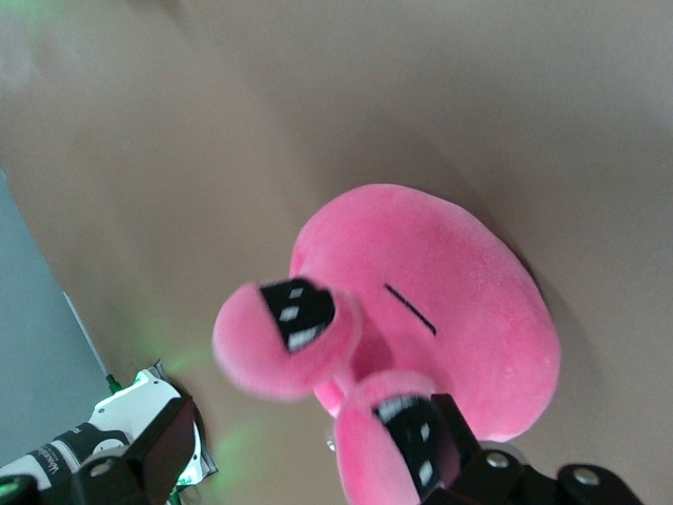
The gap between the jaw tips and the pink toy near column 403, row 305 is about 0.072 metres.
